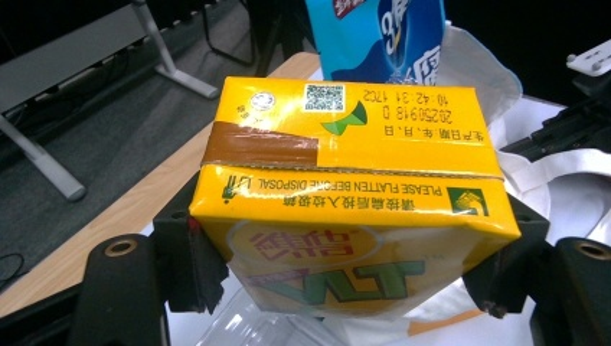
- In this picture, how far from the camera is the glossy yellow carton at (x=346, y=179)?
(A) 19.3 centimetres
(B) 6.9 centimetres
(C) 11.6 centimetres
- B
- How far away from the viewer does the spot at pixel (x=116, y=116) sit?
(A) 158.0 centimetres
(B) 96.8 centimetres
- A
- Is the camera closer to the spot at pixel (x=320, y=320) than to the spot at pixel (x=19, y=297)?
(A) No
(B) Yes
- B
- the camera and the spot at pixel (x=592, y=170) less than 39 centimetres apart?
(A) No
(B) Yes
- B
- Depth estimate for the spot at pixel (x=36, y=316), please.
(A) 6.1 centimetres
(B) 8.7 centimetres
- A
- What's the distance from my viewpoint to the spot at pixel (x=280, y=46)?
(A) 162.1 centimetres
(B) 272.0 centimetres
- A
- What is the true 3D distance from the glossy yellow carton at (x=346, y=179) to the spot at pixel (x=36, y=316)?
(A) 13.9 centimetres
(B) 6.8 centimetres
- B
